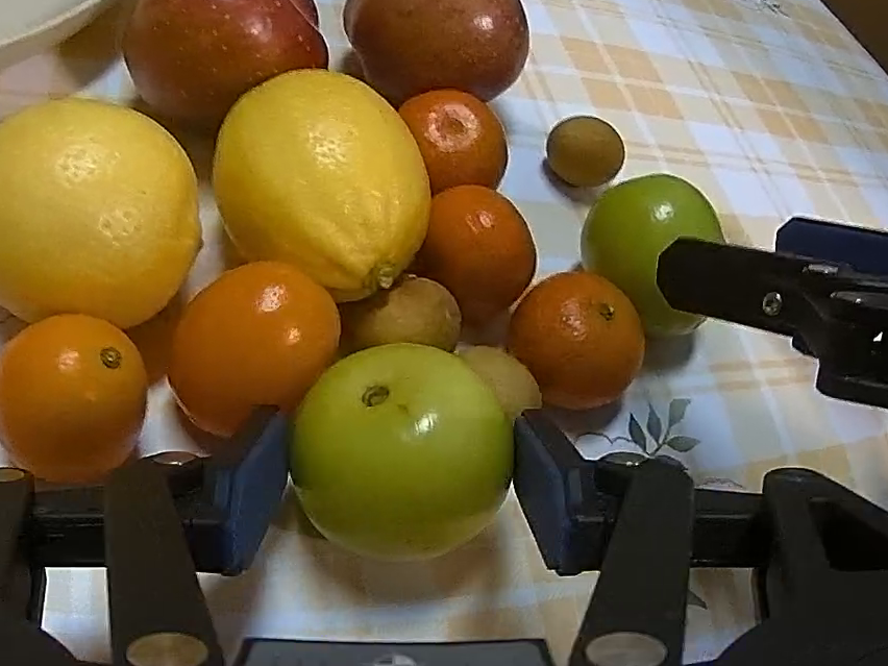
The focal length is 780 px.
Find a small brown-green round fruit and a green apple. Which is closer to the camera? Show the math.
Small brown-green round fruit: at (583, 148), depth ~ 26.6 cm
Green apple: at (398, 439), depth ~ 13.6 cm
Comparison: 13.6 < 26.6
Closer: green apple
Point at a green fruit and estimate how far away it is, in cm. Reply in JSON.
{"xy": [647, 214], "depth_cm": 21.9}
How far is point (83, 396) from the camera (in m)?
0.14
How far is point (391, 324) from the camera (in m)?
0.19
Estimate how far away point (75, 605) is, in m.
0.15
